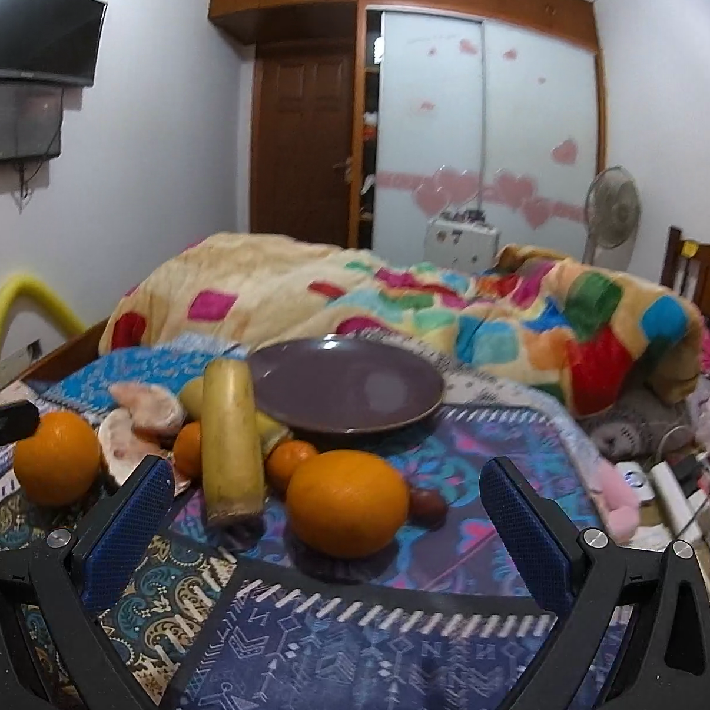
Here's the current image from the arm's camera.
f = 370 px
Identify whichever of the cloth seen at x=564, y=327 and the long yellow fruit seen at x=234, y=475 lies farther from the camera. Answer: cloth
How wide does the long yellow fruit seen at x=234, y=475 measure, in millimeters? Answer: 34
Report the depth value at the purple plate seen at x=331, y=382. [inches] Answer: 13.9
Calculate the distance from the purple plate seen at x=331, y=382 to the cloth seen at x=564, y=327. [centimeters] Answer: 52.3
